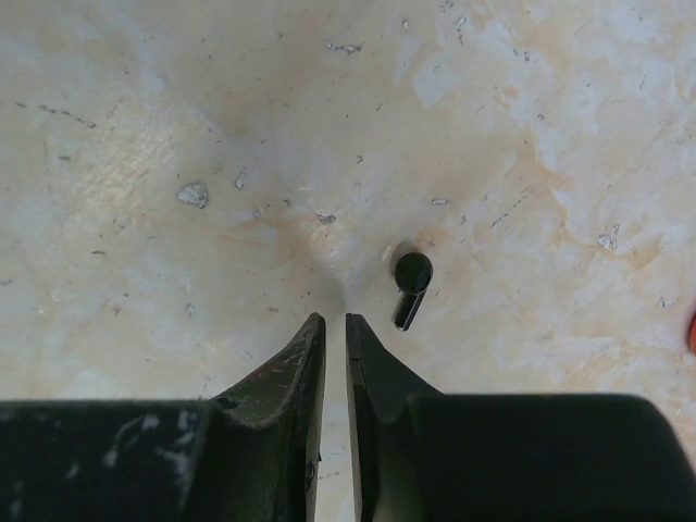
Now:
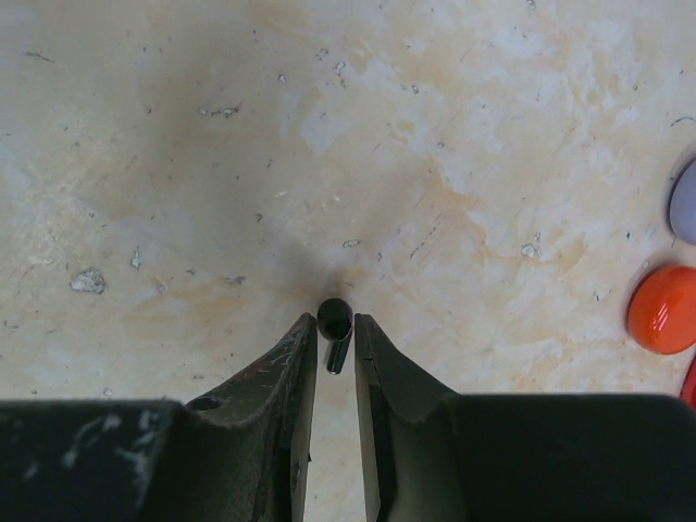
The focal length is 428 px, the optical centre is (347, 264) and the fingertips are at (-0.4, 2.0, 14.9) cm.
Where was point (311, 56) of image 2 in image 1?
[436, 6]
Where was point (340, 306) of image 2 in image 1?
[422, 261]
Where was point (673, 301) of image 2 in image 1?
out of view
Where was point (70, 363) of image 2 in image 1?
[162, 272]
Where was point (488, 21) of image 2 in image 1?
out of view
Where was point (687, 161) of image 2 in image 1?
out of view
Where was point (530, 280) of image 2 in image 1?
[601, 271]
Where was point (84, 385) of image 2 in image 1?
[171, 297]
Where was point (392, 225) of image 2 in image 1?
[480, 190]
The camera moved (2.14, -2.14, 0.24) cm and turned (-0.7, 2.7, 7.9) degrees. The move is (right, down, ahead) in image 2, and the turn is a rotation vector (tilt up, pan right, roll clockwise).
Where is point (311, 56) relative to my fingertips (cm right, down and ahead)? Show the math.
Same point in image 1: (436, 6)
Lens distortion: small
With the camera's turn undone = (436, 6) rotated by (0.7, -2.7, -7.9) degrees = (379, -8)
Shift in x = 379 - 311 = 68 px
Pixels from centre = 379 - 347 = 32 px
Depth = (focal length · move right - pixels from centre · move ahead) / shift = (428 · 2.14 - 32 · 0.24) / 68 = (915.92 - 7.68) / 68 = 908.24 / 68 = 13.4 cm
Right of the camera = (x - centre x) · depth / focal length = (311 - 347) · 13.4 / 428 = -1.1 cm
Down from the camera = (y - centre y) · depth / focal length = (56 - 264) · 13.4 / 428 = -6.5 cm
Offset = (right, down, depth) - fingertips = (-1.1, -6.5, 13.4) - (-0.4, 2.0, 14.9) = (-0.7, -8.5, -1.5) cm
If I closed now, would that point be between the fingertips? no
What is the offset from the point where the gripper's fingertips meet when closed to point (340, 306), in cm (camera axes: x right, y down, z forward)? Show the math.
Same point in image 1: (422, 261)
Lens distortion: small
With the camera's turn undone = (422, 261) rotated by (0.7, -2.7, -7.9) degrees = (400, 247)
Shift in x = 400 - 340 = 60 px
Pixels from centre = 400 - 347 = 53 px
Depth = (focal length · move right - pixels from centre · move ahead) / shift = (428 · 2.14 - 53 · 0.24) / 60 = (915.92 - 12.72) / 60 = 903.2 / 60 = 15.1 cm
Right of the camera = (x - centre x) · depth / focal length = (340 - 347) · 15.1 / 428 = -0.2 cm
Down from the camera = (y - centre y) · depth / focal length = (306 - 264) · 15.1 / 428 = 1.5 cm
Offset = (right, down, depth) - fingertips = (-0.2, 1.5, 15.1) - (-0.4, 2.0, 14.9) = (0.2, -0.5, 0.2) cm
If I closed now, would that point be between the fingertips? maybe
